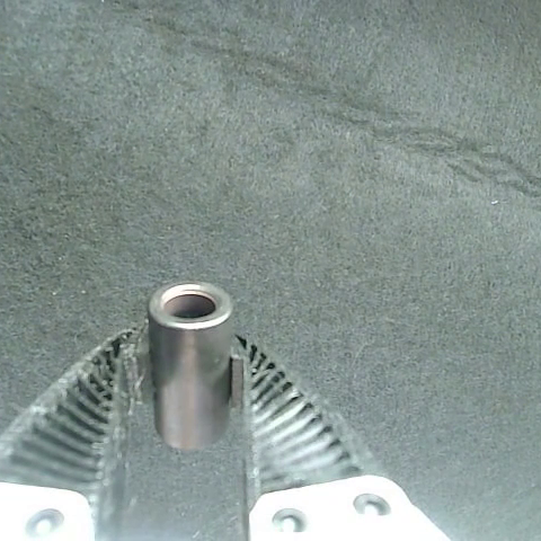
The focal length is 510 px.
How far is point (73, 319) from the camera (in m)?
0.170
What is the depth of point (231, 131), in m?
0.189
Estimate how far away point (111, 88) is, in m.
0.177
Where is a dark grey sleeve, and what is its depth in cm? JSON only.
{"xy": [191, 360], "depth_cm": 11.2}
